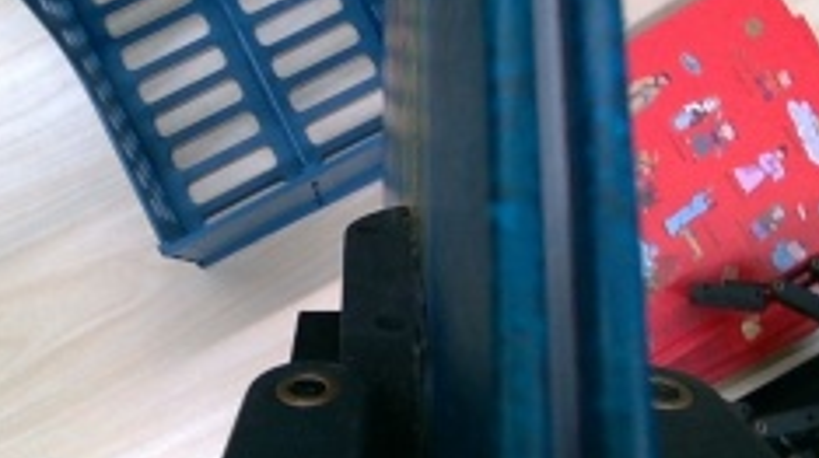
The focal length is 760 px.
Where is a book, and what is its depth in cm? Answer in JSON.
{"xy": [768, 180], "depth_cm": 44.7}
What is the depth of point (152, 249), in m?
0.471
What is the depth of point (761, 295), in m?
0.408
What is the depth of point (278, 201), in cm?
40.0
